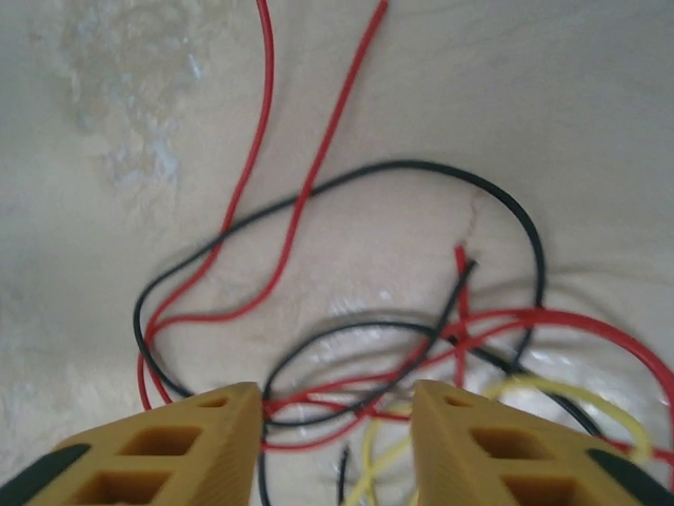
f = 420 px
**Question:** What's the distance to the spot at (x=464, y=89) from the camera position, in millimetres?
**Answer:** 137 millimetres

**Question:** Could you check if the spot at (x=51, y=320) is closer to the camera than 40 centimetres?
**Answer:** yes

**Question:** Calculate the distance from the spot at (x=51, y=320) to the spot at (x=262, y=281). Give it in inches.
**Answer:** 5.7 inches

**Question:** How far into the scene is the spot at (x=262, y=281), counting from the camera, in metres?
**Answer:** 0.179 metres

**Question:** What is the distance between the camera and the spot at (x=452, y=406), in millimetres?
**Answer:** 78 millimetres

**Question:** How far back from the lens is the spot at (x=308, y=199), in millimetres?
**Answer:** 164 millimetres

